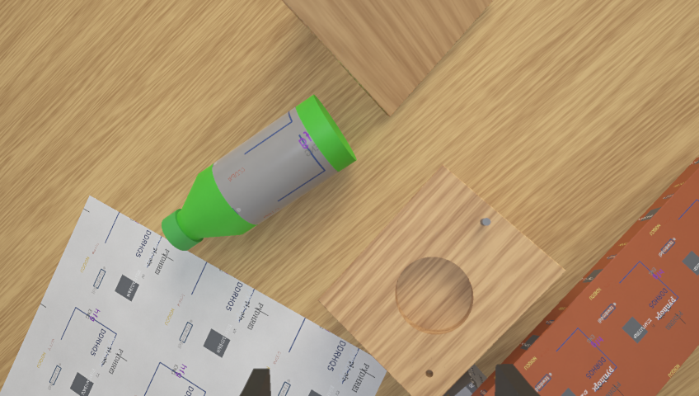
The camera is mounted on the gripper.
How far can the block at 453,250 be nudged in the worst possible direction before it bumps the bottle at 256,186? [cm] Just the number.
5.0
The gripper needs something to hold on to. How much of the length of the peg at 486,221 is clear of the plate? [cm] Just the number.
1.2
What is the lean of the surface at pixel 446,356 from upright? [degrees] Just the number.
90
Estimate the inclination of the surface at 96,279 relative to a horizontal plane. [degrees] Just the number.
0
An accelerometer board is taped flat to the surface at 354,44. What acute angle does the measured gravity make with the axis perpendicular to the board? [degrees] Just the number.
50
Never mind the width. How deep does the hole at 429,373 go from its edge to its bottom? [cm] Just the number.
0.6
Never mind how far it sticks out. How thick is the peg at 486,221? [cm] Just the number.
0.4
